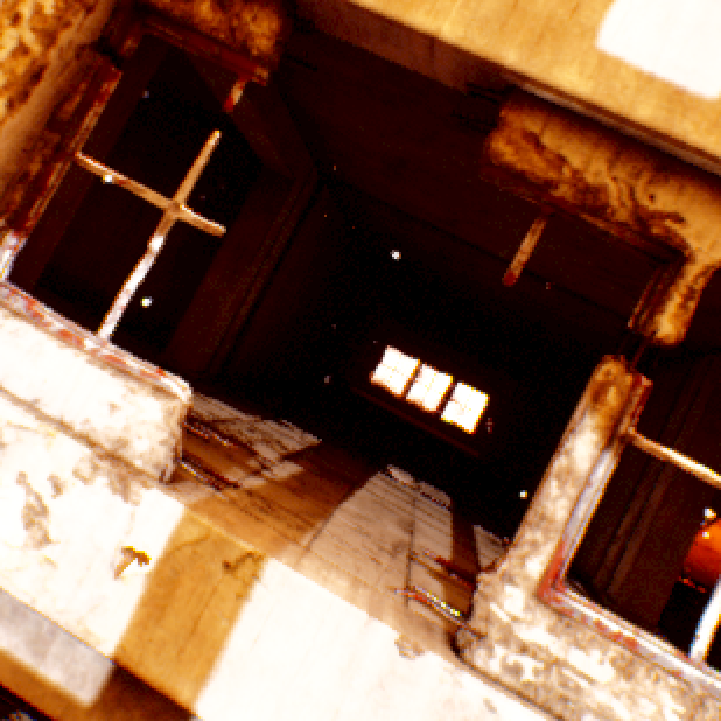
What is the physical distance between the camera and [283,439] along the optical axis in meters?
6.88

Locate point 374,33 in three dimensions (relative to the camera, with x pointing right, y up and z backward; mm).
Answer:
(64, 1588, -3434)

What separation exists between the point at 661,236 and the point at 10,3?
10.3 feet

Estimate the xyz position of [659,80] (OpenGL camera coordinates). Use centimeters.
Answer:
(128, 122, -314)

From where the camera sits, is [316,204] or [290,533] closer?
[290,533]

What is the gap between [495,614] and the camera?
3.23 meters

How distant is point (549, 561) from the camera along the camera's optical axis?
325 cm

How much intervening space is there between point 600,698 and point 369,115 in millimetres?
4071

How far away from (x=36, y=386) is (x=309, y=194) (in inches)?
221

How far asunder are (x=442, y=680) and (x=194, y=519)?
3.84ft

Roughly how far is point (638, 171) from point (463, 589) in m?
2.80

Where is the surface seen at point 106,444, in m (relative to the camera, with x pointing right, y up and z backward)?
(-1.16, -0.36, -3.40)

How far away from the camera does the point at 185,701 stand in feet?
10.5

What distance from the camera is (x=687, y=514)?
738 centimetres

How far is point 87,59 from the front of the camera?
3476mm

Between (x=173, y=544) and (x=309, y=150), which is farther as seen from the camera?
(x=309, y=150)

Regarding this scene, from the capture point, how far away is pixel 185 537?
323cm

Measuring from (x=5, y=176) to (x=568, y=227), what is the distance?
4190mm

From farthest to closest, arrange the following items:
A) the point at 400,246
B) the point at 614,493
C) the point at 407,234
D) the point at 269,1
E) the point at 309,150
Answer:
the point at 400,246, the point at 407,234, the point at 614,493, the point at 309,150, the point at 269,1

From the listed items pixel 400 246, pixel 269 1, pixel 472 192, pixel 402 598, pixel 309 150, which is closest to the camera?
pixel 269 1

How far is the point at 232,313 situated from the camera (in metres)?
8.04

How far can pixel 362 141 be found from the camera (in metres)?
6.31
